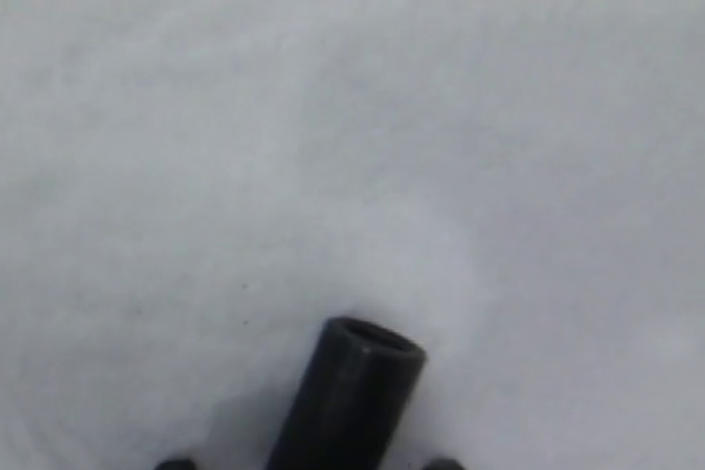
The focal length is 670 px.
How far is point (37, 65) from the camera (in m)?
0.10
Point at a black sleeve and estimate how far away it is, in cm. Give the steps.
Position in the image: (344, 429)
Edges: (289, 410), (385, 450)
Size in pixels = √((385 - 289)² + (450 - 410)²) = 104 px
Physical size ≈ 1.8 cm
Depth = focal length × physical size / size in pixels = 670 × 1.8 / 104 = 11.6 cm
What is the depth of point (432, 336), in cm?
13.3
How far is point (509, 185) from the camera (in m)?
0.12
